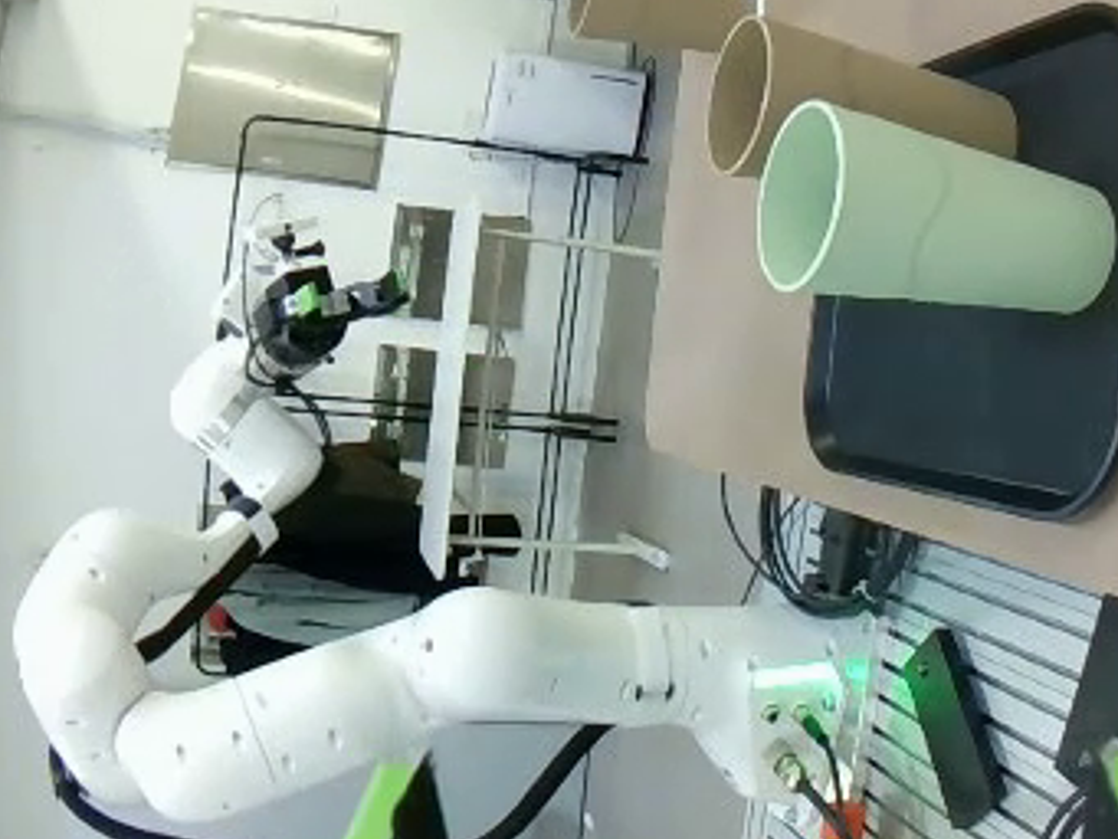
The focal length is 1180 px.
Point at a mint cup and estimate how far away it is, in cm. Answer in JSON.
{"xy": [886, 211], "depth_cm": 48.4}
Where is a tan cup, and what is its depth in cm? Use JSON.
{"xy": [772, 63], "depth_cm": 55.7}
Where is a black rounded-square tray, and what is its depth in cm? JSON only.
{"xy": [998, 408], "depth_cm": 62.9}
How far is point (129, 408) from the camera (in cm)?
407.3
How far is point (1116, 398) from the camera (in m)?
0.522
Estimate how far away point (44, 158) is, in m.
3.870
